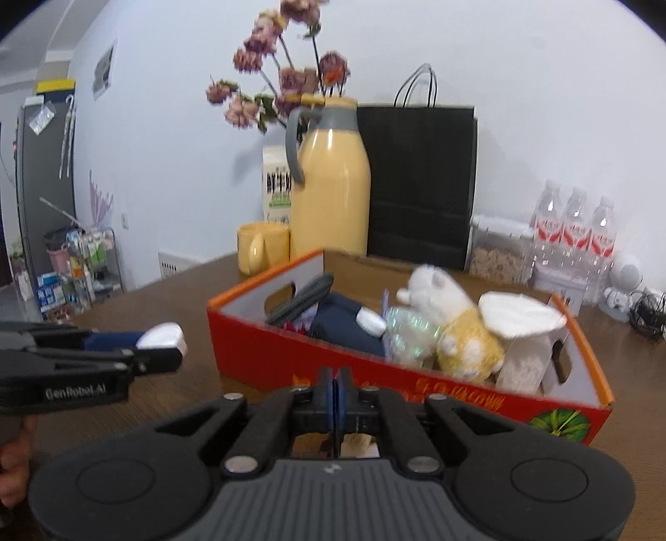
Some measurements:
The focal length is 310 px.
Depth to the spot at pixel column 347, row 288, please. Measure in centimeters. Roughly 44.4 centimetres from the viewpoint.
how much behind the spot at pixel column 388, row 377 is the spot at pixel column 456, row 351
Measure in centimeters. That's about 3.2 centimetres.
Tell me how far into the scene the spot at pixel column 510, row 144 sits, measured from the camera. Measure in centimeters. Somewhere near 49.9 centimetres.
What's the range from the camera to the spot at pixel column 385, row 42, in centimeters? 52.7 centimetres, roughly.
Does the spot at pixel column 75, row 343 sit beyond the 10 centimetres mark from the camera? Yes.
